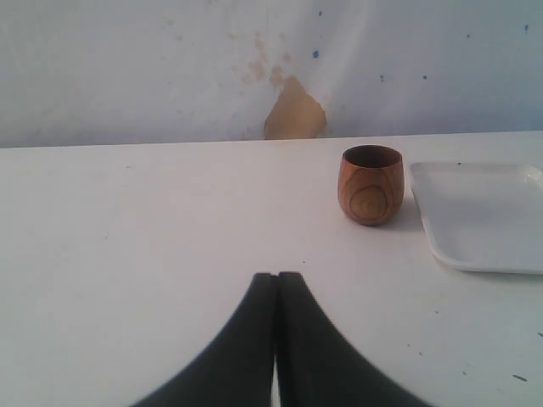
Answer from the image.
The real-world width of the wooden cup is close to 0.073m.
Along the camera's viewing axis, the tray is 0.490m out.
